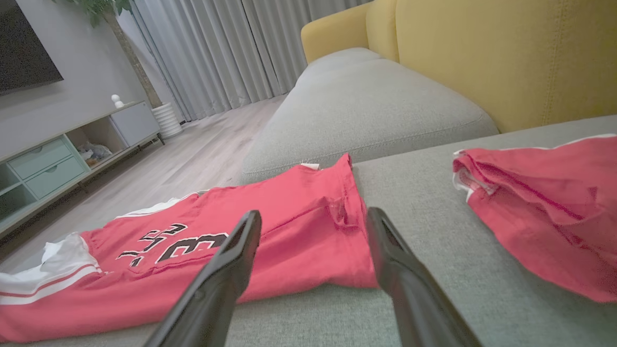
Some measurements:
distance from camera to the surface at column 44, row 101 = 81.3 inches
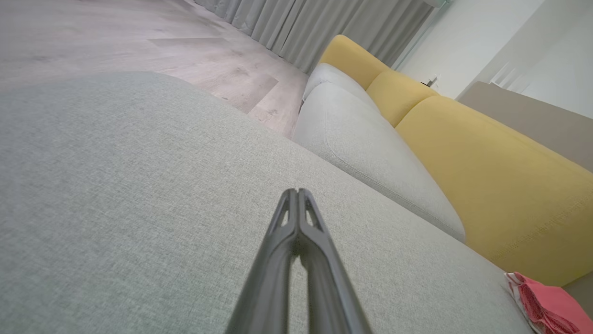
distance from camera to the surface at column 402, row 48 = 127.3 inches
